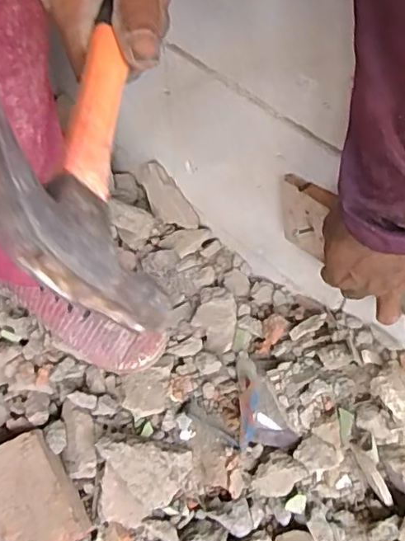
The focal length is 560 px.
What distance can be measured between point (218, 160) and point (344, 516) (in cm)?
40.1

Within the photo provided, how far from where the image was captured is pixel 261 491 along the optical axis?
21.94 inches

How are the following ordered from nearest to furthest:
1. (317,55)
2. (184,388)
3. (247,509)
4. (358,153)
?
1. (358,153)
2. (317,55)
3. (247,509)
4. (184,388)

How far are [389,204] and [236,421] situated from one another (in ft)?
1.126

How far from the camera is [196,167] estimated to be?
0.658 meters

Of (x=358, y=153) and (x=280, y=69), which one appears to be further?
(x=280, y=69)

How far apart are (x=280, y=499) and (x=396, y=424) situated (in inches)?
5.68

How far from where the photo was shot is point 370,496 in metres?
0.560

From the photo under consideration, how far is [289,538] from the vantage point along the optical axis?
1.782ft

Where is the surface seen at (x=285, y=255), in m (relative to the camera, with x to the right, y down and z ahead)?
(0.093, -0.017, 0.619)

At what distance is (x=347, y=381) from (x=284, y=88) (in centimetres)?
29.9

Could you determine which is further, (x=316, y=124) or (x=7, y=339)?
(x=7, y=339)

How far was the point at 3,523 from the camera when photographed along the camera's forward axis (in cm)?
56.7

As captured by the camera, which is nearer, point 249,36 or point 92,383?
point 249,36

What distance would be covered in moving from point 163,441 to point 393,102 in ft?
1.421

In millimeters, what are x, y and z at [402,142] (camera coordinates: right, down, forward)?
(111, -71, 308)

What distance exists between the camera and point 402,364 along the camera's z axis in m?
0.549

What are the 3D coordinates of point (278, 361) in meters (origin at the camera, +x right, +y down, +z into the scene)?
(0.084, 0.101, 0.607)

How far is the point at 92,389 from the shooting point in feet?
2.060

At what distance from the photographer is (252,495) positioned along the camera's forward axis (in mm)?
575

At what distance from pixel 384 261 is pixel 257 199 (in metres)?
0.234

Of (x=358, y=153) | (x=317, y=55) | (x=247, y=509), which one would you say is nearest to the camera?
(x=358, y=153)

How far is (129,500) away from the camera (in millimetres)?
580
